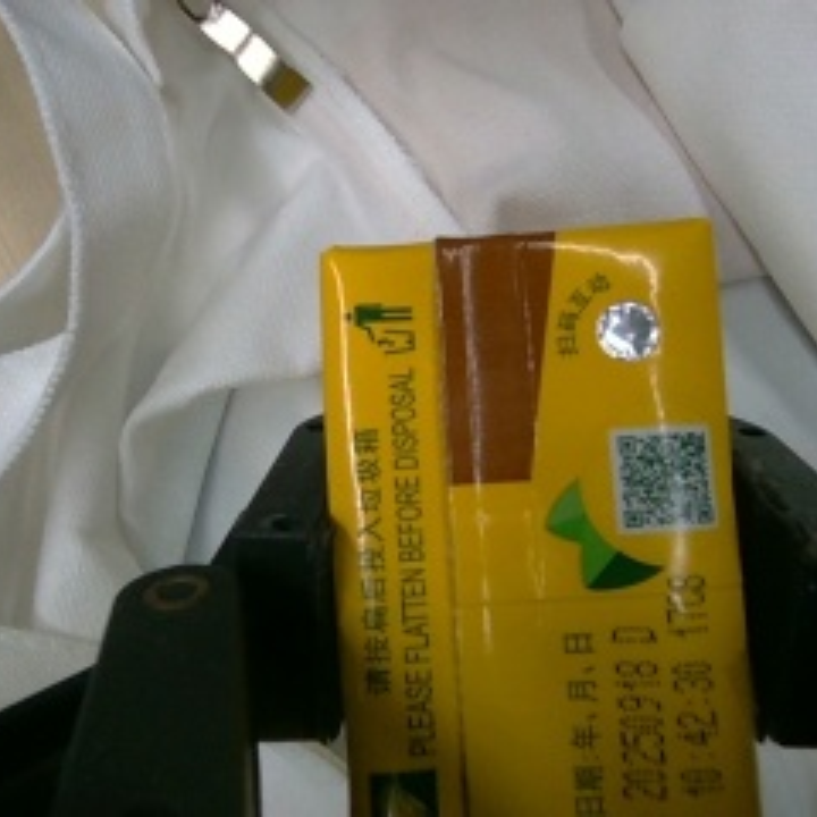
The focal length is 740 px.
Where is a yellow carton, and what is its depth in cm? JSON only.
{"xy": [539, 590], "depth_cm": 7.2}
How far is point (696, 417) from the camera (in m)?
0.071
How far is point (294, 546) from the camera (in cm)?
6.9
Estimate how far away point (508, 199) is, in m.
0.155
